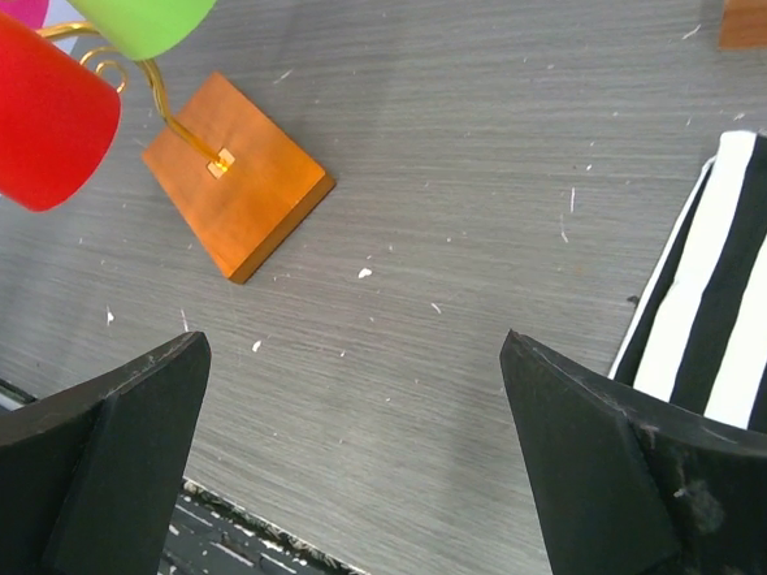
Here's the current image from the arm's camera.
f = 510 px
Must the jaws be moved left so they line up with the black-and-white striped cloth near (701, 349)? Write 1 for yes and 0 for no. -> 0
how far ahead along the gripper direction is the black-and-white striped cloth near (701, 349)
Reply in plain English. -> Looking down the gripper's axis, the fingertips are behind the black-and-white striped cloth near (701, 349) by 6.2 centimetres.
